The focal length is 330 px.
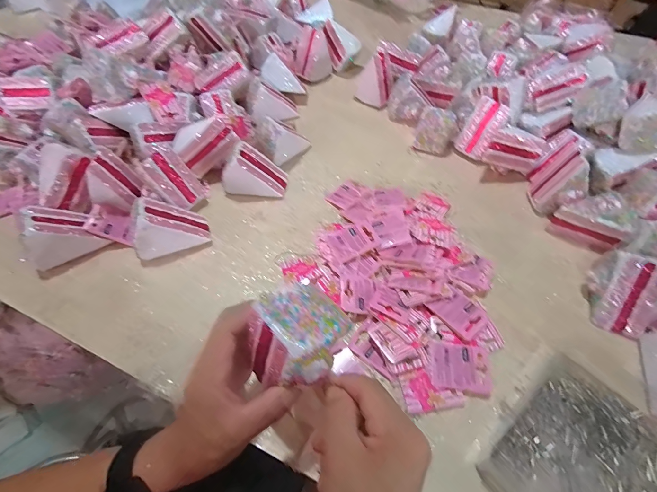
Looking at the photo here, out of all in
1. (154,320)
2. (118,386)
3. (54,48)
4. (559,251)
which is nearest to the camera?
(154,320)

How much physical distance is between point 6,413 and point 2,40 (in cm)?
102.4

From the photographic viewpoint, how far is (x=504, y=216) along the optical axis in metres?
0.497

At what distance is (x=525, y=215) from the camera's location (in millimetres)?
498

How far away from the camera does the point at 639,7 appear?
1.202 metres

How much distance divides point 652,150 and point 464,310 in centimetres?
39.1

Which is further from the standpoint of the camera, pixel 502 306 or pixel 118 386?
pixel 118 386

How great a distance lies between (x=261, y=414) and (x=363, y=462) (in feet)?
0.275

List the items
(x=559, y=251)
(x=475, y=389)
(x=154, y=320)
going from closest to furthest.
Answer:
(x=475, y=389) → (x=154, y=320) → (x=559, y=251)

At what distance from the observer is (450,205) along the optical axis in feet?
1.653

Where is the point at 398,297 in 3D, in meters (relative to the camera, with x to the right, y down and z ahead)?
(0.083, 0.061, 0.396)

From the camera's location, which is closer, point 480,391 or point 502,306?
point 480,391

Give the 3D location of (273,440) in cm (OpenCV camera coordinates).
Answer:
(-5.3, 18.8, 32.3)

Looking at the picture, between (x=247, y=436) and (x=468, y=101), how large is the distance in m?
0.617

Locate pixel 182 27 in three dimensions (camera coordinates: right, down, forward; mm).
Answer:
(-260, -392, 598)

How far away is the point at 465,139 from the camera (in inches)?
22.09

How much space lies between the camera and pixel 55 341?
82.8 centimetres

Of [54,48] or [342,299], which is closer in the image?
[342,299]

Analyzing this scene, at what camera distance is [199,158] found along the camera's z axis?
490 millimetres

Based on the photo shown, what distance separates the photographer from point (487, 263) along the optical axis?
0.426m

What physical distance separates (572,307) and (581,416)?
13.4cm

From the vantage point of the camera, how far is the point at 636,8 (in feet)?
3.954

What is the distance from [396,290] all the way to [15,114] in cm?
71.0
